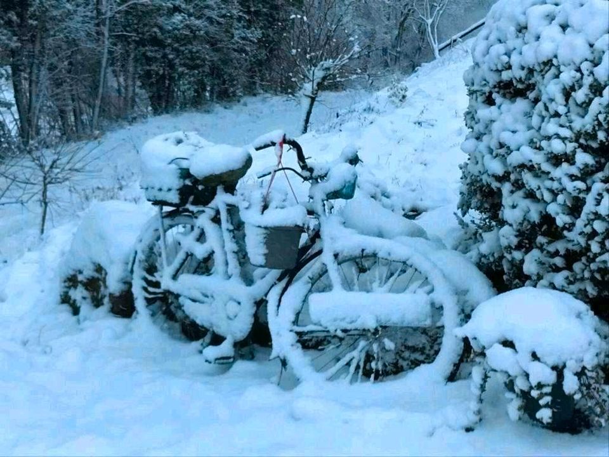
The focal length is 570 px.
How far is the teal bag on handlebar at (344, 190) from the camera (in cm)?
323.6
